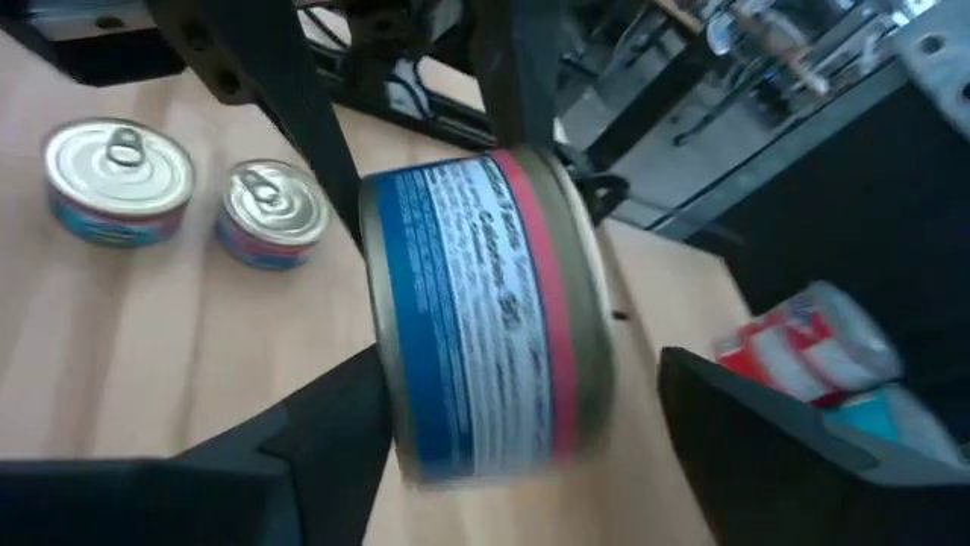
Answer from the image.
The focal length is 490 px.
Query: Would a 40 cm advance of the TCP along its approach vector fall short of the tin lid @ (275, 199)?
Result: Nope
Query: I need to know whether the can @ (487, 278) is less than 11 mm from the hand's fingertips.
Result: Nope
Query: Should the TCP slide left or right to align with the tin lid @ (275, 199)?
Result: Left
